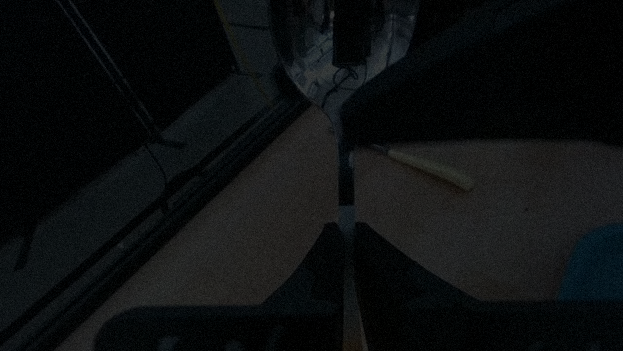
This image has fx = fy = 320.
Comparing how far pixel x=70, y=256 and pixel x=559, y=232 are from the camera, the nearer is pixel x=559, y=232.
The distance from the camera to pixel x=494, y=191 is 1.1 feet.
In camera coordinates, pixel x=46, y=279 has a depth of 5.0 feet.
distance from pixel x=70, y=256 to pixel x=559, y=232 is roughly 6.5 feet
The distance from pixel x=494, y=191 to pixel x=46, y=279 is 6.5 feet.
